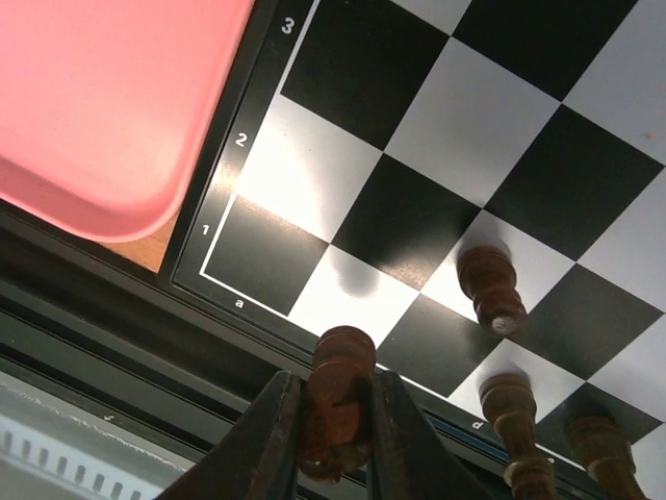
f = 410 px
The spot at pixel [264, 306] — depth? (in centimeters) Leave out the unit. 13.8
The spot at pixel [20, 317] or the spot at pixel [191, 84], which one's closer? spot at pixel [191, 84]
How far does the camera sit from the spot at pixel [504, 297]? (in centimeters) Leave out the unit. 9.8
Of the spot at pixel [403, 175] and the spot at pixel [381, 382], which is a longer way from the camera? spot at pixel [403, 175]
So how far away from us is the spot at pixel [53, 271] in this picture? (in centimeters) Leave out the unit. 18.3
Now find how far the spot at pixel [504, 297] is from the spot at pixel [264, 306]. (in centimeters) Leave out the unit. 7.6
